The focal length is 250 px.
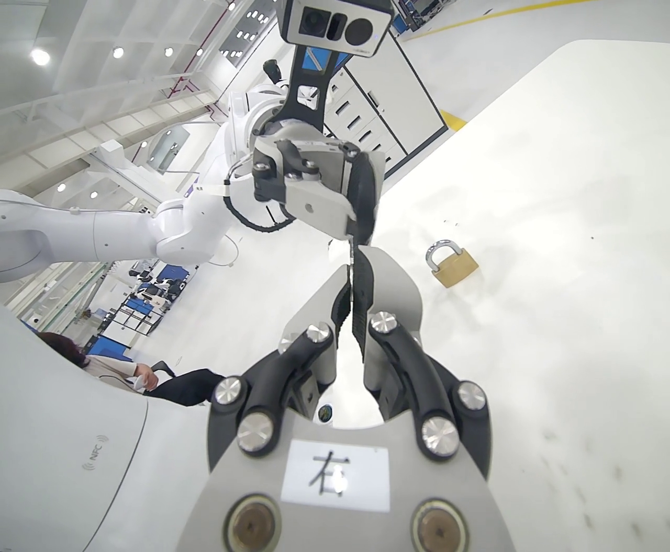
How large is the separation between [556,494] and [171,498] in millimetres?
376

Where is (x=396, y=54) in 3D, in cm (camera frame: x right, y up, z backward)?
(38.3, 151.4, -170.3)

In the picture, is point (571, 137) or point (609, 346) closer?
point (609, 346)

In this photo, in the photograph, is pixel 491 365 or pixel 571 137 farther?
pixel 571 137

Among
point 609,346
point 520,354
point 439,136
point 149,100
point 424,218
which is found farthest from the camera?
point 149,100

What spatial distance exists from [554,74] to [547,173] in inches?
9.10

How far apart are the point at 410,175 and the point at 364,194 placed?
0.43m

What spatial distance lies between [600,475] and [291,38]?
1.093ft

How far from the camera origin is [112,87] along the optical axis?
3.74m

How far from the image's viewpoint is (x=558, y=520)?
0.14 m

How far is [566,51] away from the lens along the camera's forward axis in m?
0.37

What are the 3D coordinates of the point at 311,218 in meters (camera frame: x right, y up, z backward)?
(-0.018, 0.029, -0.151)

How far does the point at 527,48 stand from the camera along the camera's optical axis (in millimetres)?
1921

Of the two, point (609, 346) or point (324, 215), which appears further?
point (609, 346)

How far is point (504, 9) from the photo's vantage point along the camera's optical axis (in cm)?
269.0

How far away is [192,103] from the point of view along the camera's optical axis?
17.585 ft

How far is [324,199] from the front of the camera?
140 millimetres

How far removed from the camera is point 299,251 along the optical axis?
2748 mm

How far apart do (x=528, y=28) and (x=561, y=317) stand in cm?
330.6

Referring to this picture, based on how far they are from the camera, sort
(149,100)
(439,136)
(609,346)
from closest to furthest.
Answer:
(609,346)
(439,136)
(149,100)

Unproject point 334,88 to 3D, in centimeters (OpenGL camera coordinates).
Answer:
(-5.4, 130.7, -177.4)

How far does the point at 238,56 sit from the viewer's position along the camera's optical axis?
5.14 meters

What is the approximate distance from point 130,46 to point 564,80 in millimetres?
5891
